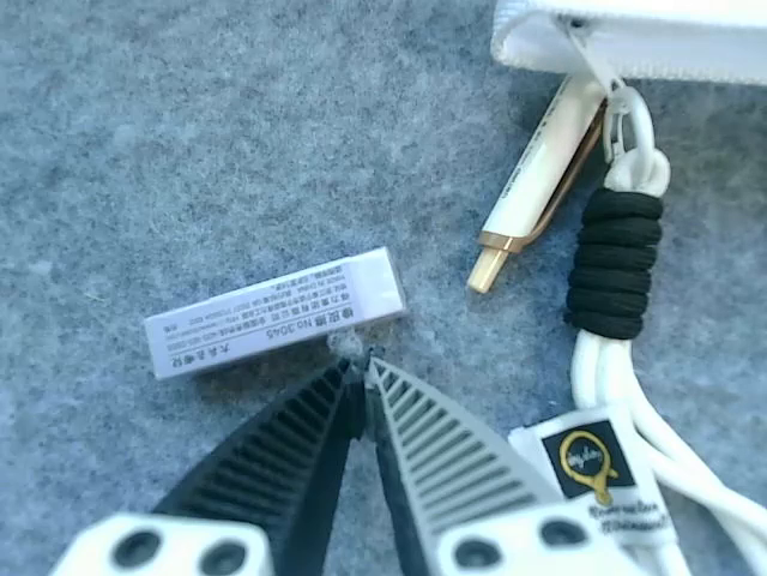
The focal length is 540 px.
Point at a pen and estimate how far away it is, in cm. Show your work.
Position in the image: (539, 193)
Endpoints: (480, 292), (595, 83)
Size in pixels = √((595 − 480)² + (292 − 83)²) = 239 px
True size ≈ 5.5 cm
Depth = focal length × true size ÷ size in pixels = 540 × 5.5 ÷ 239 = 12.4 cm
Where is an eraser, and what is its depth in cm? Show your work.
Position in the image: (277, 312)
Endpoints: (149, 348), (397, 279)
Size in pixels = √((397 − 149)² + (348 − 279)²) = 257 px
True size ≈ 5.9 cm
Depth = focal length × true size ÷ size in pixels = 540 × 5.9 ÷ 257 = 12.4 cm
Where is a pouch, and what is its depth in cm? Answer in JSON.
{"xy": [635, 41], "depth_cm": 10.8}
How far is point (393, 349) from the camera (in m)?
0.14
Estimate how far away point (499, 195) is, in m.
0.14
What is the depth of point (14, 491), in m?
0.14
